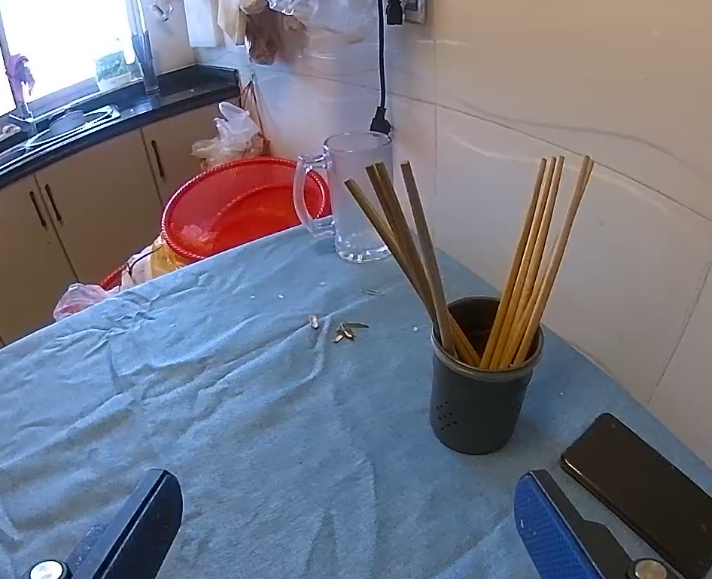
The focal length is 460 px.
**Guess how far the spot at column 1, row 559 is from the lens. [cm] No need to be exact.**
26 centimetres

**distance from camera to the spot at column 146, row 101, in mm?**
1433 millimetres

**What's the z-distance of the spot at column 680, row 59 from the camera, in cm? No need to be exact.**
32 centimetres

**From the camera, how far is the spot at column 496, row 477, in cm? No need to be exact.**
33 centimetres

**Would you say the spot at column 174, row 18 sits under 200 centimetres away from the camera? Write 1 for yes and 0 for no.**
1

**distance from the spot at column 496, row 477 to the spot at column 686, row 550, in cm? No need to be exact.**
17 centimetres

